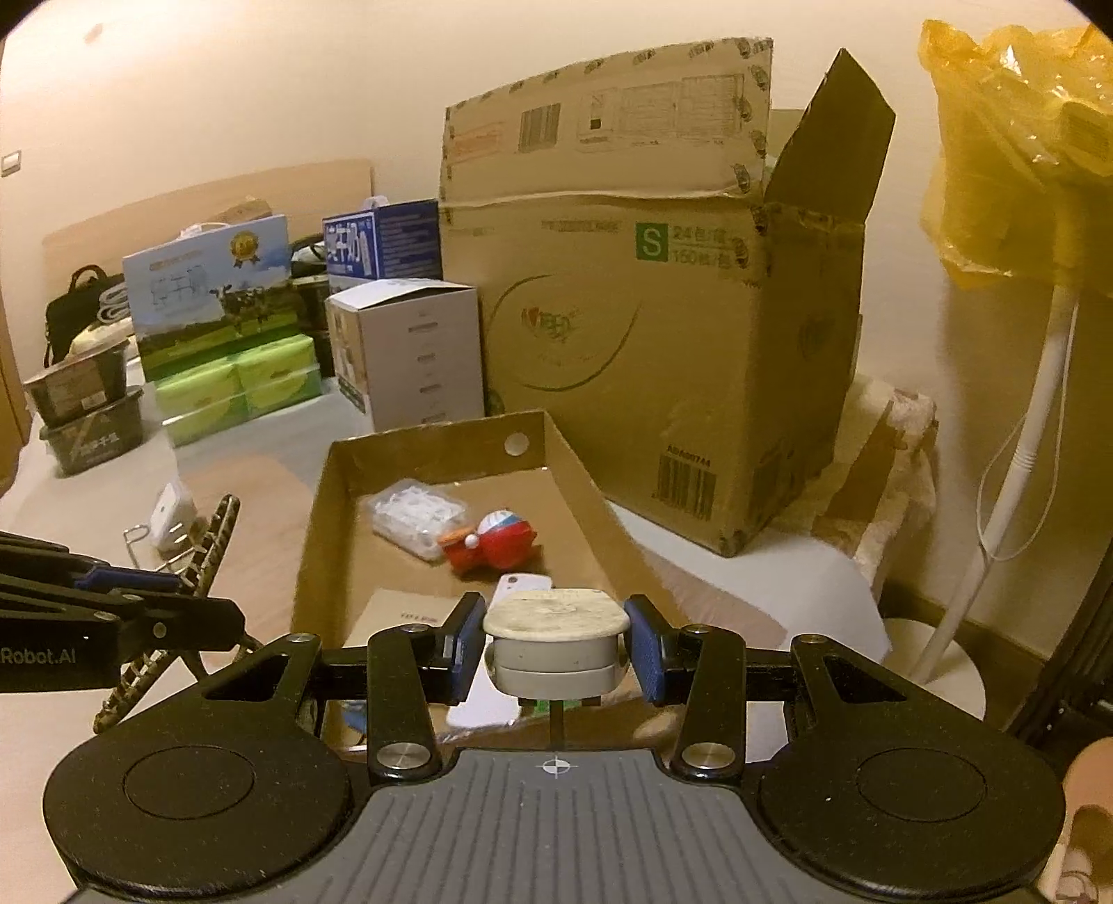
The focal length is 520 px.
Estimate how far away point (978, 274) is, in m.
0.451
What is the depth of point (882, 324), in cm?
73.5
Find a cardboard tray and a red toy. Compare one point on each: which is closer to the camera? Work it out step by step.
Cardboard tray: at (469, 459), depth ≈ 50.5 cm
Red toy: at (500, 544), depth ≈ 36.9 cm
Compare the depths: 36.9 < 50.5
Answer: red toy
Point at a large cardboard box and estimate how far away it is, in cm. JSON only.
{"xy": [659, 236], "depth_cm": 33.3}
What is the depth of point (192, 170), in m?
1.233
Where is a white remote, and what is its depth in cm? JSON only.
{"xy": [488, 707], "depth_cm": 26.9}
